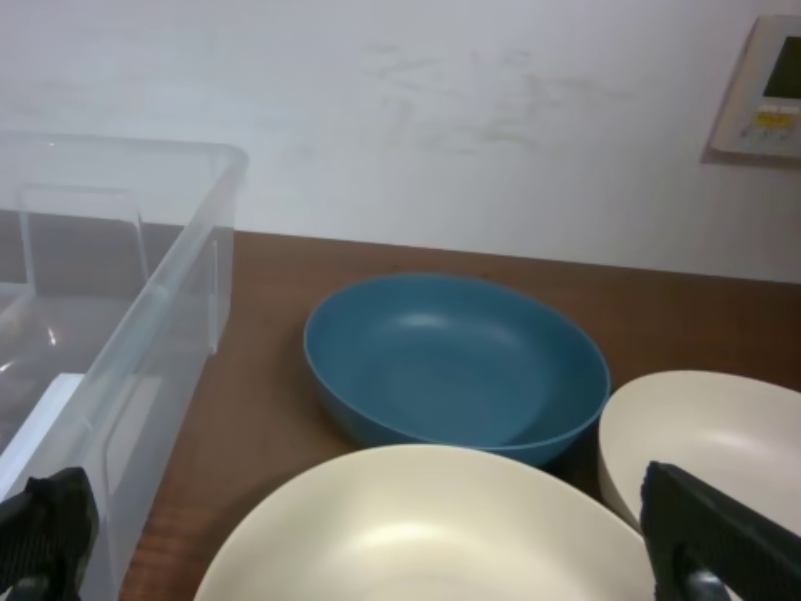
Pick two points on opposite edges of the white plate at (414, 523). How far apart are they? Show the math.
Physical size ≈ 17.0 cm
Edges: (242, 523), (623, 523)
Size in pixels = 623 − 242 = 381 px
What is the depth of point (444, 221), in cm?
61.4
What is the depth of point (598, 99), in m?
0.542
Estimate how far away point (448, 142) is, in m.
0.572
